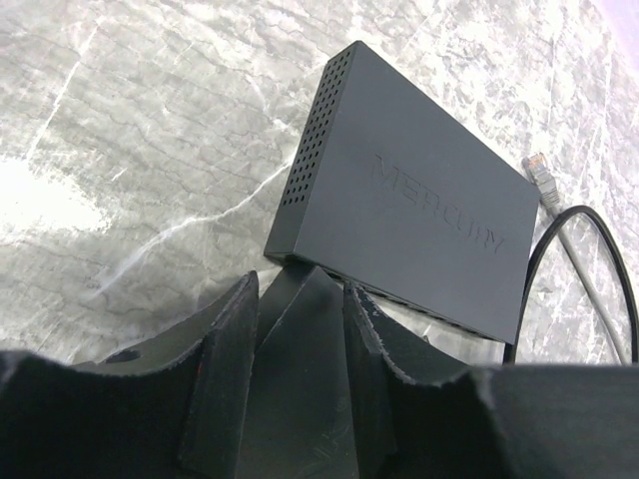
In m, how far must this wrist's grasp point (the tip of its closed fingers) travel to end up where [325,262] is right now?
0.014

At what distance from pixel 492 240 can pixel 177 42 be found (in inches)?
7.20

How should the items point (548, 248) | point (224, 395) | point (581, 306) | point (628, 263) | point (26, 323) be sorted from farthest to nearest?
point (628, 263) → point (581, 306) → point (548, 248) → point (26, 323) → point (224, 395)

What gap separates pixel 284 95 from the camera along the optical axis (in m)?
0.176

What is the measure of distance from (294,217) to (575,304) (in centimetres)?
28.8

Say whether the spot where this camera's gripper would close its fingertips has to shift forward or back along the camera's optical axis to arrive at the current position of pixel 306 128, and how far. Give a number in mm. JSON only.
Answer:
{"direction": "forward", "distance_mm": 30}

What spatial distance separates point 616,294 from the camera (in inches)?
14.60

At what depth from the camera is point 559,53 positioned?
1.057 feet

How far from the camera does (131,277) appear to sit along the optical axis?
0.139m

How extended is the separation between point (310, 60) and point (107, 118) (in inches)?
3.73

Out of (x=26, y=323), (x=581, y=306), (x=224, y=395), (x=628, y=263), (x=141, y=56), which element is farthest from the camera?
(x=628, y=263)

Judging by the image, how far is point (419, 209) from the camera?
185mm

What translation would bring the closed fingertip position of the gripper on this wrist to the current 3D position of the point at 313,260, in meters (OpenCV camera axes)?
(0.004, -0.010, 0.003)

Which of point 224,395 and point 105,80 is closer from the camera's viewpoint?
point 224,395

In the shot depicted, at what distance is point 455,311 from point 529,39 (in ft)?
0.767

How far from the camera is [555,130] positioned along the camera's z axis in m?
0.315

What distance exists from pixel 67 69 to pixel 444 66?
20.2cm

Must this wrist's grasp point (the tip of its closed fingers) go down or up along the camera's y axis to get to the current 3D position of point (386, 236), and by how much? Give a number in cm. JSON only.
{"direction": "up", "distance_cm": 2.0}

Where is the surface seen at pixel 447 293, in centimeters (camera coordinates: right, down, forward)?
(6.5, 2.6, 19.5)

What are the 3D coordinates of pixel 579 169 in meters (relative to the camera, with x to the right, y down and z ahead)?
(0.227, -0.063, 0.336)

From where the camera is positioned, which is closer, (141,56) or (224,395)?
(224,395)

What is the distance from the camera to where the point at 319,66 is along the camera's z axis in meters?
0.187

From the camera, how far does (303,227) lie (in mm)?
150

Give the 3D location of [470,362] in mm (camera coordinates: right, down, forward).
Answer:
(96, 76, 244)

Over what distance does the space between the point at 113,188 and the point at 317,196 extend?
0.074 m

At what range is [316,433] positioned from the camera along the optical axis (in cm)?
14.8

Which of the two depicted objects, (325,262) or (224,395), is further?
(325,262)
